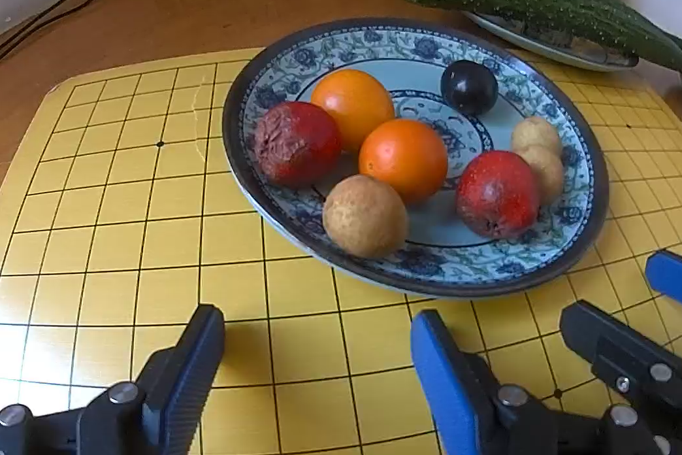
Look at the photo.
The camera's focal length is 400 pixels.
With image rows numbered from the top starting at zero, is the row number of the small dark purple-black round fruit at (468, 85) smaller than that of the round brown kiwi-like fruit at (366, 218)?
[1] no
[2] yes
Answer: 2
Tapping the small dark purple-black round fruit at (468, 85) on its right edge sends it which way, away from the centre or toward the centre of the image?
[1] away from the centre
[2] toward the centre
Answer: 2
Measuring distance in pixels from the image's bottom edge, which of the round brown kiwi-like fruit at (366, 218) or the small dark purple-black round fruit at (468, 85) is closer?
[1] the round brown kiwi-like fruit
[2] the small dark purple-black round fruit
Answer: 1
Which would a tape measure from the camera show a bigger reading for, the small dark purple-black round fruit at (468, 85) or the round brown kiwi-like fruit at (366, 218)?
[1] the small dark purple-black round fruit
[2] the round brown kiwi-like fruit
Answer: 1
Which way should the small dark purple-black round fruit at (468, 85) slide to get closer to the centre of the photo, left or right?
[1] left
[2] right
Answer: 1
